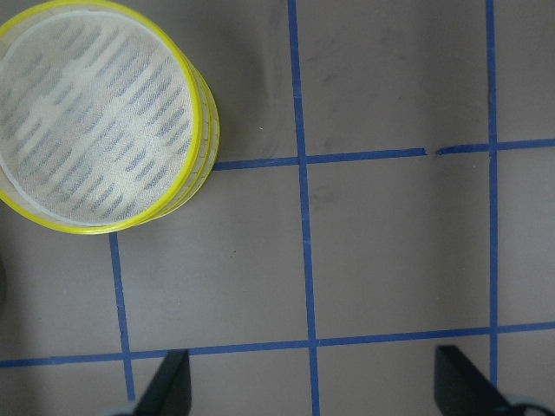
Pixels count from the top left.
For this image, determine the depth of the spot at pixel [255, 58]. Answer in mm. Maybe 481 mm.
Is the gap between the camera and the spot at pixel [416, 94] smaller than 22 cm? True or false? false
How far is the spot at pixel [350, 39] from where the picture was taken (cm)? 47.9 cm.
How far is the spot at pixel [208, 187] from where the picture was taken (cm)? Maybe 49.9 cm.
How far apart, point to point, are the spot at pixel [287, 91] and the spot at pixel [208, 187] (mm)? 153 mm or so.
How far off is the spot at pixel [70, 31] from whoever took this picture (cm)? I'd estimate 38.8 cm.
